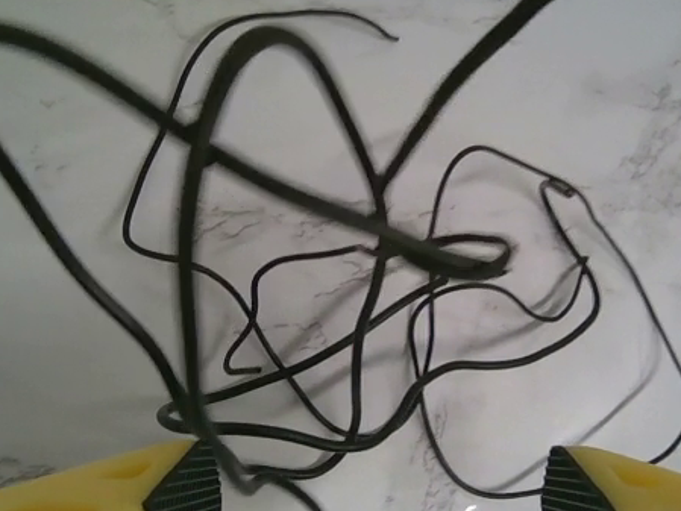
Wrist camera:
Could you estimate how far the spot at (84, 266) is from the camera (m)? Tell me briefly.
It's roughly 0.159 metres from the lens.
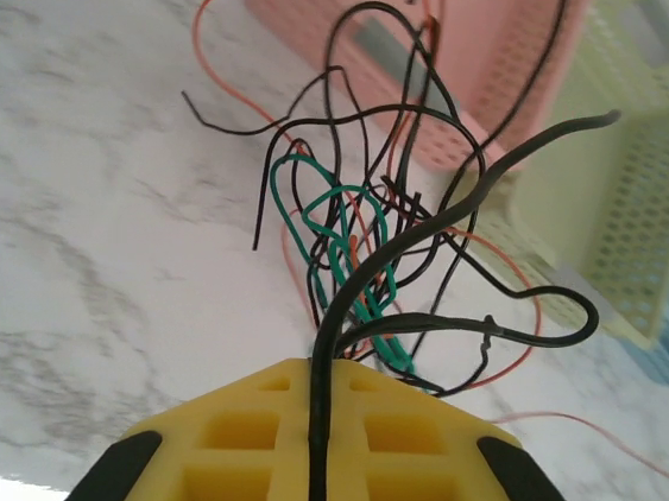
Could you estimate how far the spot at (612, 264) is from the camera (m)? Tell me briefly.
It's roughly 0.458 metres from the lens.
